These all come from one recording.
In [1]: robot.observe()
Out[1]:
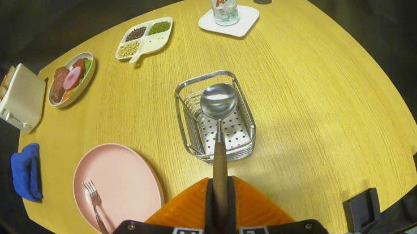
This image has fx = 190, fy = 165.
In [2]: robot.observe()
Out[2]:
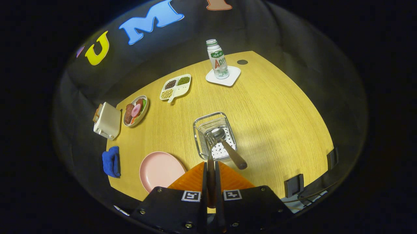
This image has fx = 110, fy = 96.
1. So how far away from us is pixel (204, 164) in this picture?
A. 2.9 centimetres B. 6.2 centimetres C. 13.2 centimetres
C
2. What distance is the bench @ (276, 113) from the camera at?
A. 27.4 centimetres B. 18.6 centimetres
A
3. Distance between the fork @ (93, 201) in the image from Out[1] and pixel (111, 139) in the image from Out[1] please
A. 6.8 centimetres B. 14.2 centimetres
B
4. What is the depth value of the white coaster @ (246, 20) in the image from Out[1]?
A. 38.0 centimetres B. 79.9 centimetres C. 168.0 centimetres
A
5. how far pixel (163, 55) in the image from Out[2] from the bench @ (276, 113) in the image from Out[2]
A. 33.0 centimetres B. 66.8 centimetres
B
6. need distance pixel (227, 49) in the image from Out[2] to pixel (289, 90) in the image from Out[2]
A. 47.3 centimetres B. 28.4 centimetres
A
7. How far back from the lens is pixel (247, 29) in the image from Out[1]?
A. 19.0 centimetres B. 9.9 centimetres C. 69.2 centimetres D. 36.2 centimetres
D
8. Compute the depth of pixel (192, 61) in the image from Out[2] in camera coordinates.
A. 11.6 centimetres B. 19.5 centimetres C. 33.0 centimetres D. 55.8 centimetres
D
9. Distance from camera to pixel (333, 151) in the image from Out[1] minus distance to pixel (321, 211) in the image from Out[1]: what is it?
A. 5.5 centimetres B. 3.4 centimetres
B
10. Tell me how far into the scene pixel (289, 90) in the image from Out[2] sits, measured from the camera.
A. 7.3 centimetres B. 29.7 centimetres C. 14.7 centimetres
B
